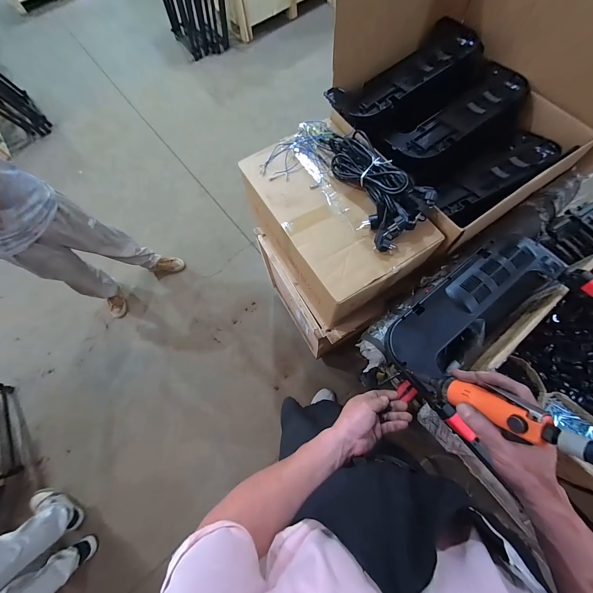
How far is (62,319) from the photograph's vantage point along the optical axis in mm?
1694

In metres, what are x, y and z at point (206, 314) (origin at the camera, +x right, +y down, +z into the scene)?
(-0.577, 0.115, 1.646)

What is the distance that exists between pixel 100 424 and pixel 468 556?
5.939 feet

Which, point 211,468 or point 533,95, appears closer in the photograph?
point 533,95

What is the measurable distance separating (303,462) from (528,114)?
123.0 centimetres

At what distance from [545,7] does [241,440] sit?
208.2cm

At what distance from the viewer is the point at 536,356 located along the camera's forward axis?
0.751 meters

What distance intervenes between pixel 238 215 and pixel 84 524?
80.29 inches

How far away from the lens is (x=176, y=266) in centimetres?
172.7

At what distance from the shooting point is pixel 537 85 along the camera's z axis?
2.648ft

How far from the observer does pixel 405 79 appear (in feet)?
2.437

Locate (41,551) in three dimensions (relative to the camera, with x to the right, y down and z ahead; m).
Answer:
(-1.059, 1.056, 1.063)

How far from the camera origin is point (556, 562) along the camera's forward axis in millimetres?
315

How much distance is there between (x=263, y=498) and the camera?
39.3 centimetres

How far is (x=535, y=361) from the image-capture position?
743mm

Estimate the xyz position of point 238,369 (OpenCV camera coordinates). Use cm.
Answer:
(-36.0, 45.2, 159.7)

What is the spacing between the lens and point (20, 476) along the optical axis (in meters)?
1.391

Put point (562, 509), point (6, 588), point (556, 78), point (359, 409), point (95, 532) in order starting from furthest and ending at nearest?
point (95, 532) > point (6, 588) > point (556, 78) > point (359, 409) > point (562, 509)

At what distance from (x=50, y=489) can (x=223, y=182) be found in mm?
2093

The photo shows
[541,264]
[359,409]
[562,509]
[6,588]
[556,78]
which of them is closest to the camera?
[562,509]

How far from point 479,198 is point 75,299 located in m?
2.247

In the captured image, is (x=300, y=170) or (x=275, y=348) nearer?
(x=300, y=170)
